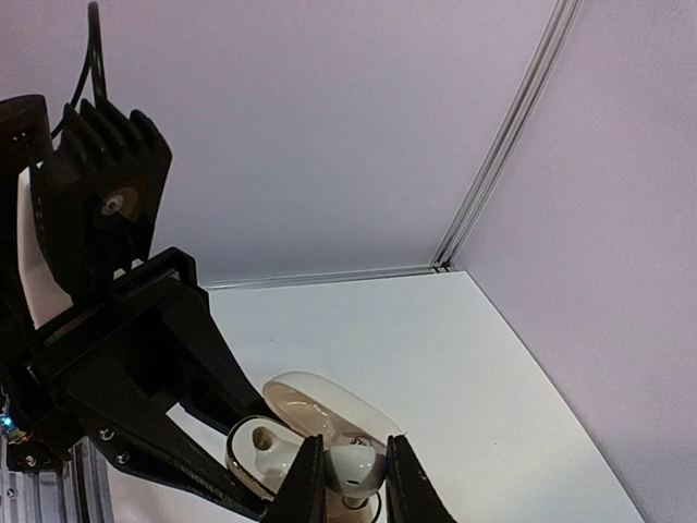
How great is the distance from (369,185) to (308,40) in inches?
10.62

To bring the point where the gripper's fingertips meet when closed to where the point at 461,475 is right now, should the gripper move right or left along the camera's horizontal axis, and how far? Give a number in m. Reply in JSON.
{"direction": "right", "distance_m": 0.144}

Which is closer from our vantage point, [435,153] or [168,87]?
[168,87]

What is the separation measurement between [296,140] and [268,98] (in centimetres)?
7.8

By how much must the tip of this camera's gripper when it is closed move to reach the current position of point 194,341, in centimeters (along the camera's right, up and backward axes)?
(-5.8, 2.3, -3.3)

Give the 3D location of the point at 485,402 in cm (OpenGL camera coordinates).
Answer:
(21.0, -22.1, -52.4)

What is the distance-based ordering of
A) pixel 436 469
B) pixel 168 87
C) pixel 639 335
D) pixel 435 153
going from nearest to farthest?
pixel 168 87
pixel 436 469
pixel 639 335
pixel 435 153

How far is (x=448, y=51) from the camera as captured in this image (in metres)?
0.493

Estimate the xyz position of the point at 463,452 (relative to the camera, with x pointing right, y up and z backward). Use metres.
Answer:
(0.154, -0.261, -0.444)

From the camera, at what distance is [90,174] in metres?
0.067

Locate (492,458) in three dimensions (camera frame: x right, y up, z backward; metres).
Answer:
(0.200, -0.277, -0.446)

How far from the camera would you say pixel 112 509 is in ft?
0.867

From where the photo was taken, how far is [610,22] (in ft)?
1.381

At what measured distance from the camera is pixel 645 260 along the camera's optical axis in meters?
0.441

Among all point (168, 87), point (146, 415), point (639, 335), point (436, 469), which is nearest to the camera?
point (146, 415)

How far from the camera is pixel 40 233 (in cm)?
7.3

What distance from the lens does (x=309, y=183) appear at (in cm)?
56.7

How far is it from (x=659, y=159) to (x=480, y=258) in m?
0.417

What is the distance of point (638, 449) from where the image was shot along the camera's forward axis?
42.9 cm

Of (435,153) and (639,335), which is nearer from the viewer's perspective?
(639,335)

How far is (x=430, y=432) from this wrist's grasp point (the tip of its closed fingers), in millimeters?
422

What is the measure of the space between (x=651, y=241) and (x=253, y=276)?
66.4 centimetres

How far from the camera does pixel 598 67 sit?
463mm

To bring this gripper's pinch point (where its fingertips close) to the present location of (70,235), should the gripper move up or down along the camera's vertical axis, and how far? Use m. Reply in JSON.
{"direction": "up", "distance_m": 0.059}

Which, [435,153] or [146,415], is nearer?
[146,415]

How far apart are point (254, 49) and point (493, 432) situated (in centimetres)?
61.4

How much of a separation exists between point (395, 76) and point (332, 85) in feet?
0.320
